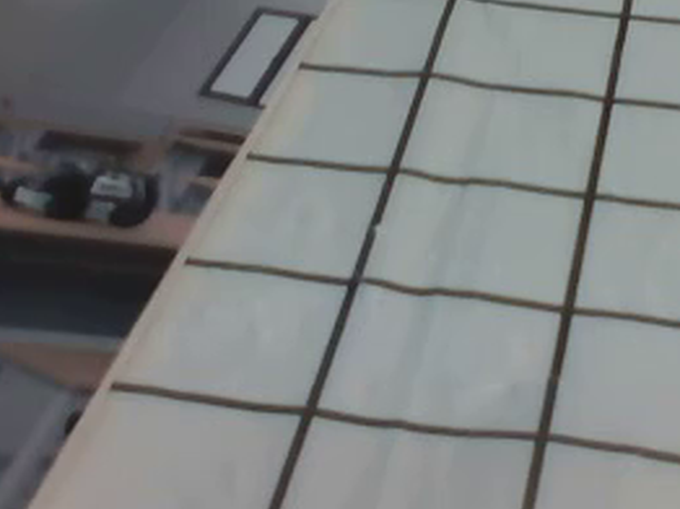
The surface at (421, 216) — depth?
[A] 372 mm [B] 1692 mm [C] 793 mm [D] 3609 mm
A
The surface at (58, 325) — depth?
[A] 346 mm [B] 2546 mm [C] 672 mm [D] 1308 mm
A
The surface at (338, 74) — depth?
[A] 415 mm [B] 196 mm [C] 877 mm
A
